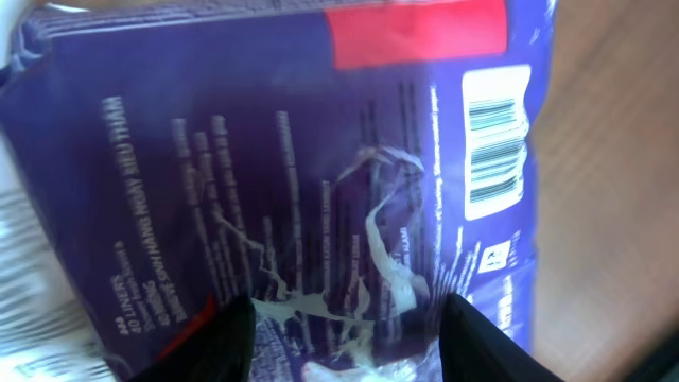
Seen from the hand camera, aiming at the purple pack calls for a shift up.
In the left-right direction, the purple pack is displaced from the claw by 0.015 meters to the left.
